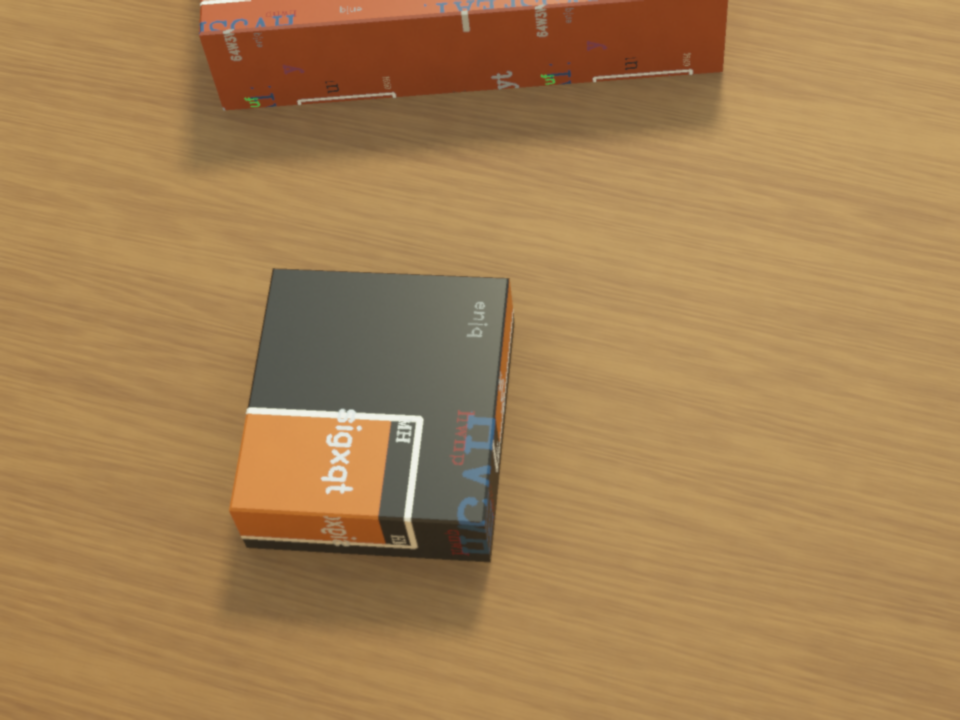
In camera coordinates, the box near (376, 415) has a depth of 503 millimetres.
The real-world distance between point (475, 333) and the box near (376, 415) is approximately 38 millimetres.
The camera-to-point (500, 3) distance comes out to 558 millimetres.
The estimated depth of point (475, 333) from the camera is 514 millimetres.
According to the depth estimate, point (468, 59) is 577 millimetres from the camera.
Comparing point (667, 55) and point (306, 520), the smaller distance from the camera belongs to point (306, 520).
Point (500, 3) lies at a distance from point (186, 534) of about 193 millimetres.
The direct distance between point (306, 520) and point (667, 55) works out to 202 millimetres.
